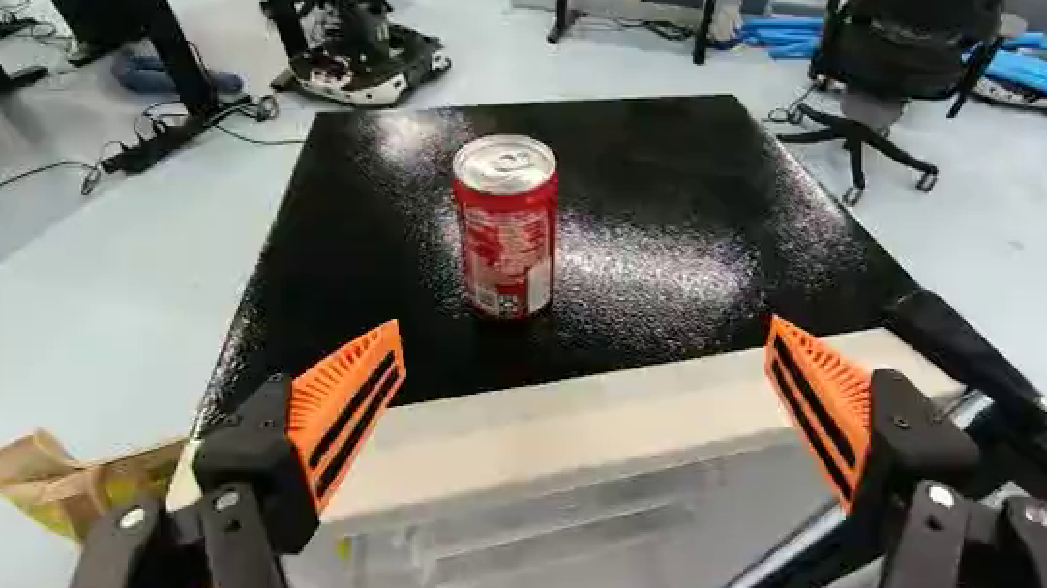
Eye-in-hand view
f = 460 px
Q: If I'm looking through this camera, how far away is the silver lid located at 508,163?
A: 25.3 centimeters.
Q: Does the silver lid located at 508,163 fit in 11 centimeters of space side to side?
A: Yes.
